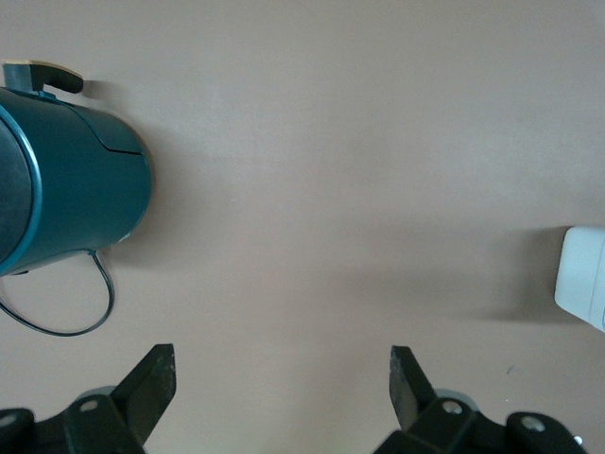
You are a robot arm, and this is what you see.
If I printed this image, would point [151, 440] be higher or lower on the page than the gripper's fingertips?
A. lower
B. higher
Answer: A. lower
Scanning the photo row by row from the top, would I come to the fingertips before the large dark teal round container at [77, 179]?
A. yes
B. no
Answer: B. no
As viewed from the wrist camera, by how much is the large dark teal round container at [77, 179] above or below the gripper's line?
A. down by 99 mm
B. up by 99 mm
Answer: B. up by 99 mm
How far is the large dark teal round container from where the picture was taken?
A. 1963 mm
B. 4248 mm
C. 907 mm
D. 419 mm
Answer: D. 419 mm
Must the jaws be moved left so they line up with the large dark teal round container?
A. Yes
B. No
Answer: A. Yes
